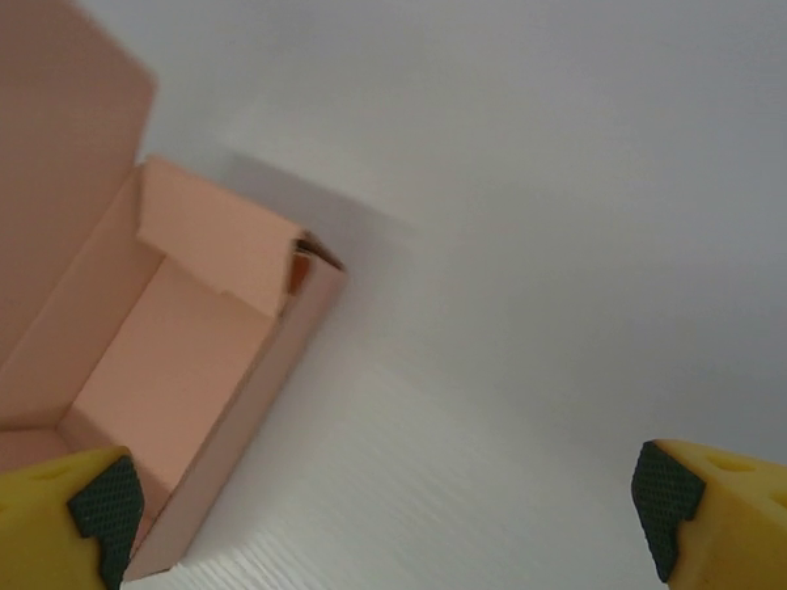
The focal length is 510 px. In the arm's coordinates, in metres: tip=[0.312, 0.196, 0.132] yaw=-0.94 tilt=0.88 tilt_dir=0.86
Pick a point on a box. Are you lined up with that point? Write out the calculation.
Box: at (144, 307)
Where the gripper would land if it went straight down: (469, 477)
Offset right in the image ≈ -0.163 m
Offset up in the image ≈ 0.085 m
Image right, in the arm's axes = (cos(yaw), sin(yaw)) = (cos(-0.94), sin(-0.94)) = (0.590, -0.808)
Image up, in the arm's axes = (-sin(yaw), cos(yaw)) = (0.808, 0.590)
Move = offset right * image right + offset up * image up = -0.163 * (0.590, -0.808) + 0.085 * (0.808, 0.590) = (-0.027, 0.182) m
New position = tip + move = (0.312, 0.196) + (-0.027, 0.182) = (0.285, 0.378) m
Length of the move = sqrt((-0.027)^2 + 0.182^2) = 0.184 m
Lined up (within 0.02 m)? 0.184 >= 0.02, so no
